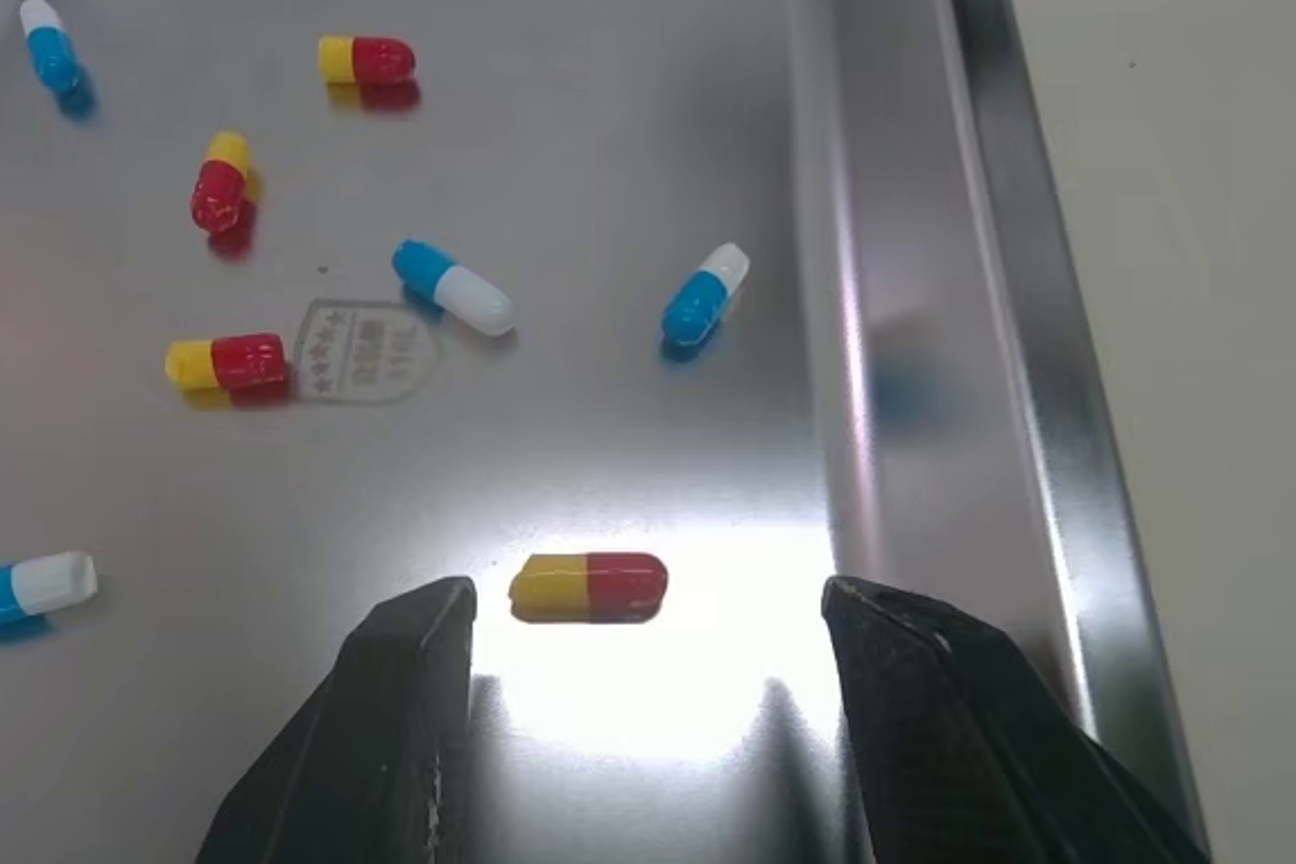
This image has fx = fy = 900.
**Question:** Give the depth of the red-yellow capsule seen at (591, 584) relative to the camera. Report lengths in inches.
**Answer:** 4.7 in

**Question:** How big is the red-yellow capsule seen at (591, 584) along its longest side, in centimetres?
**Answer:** 2.1 cm

